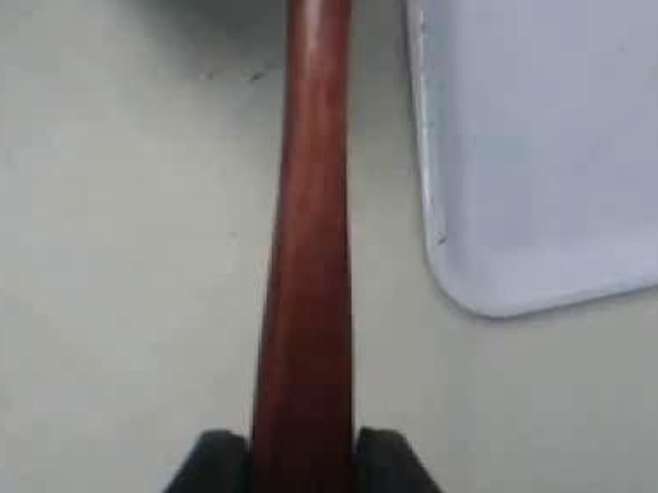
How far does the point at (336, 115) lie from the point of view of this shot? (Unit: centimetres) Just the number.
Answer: 10.7
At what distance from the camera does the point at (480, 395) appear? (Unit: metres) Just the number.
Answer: 0.320
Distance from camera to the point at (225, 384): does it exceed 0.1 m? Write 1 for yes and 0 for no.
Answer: 1
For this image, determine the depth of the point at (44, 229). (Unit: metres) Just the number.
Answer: 0.257
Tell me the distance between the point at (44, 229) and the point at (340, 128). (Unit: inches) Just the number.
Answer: 6.8
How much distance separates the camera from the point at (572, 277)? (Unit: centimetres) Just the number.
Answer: 30.4
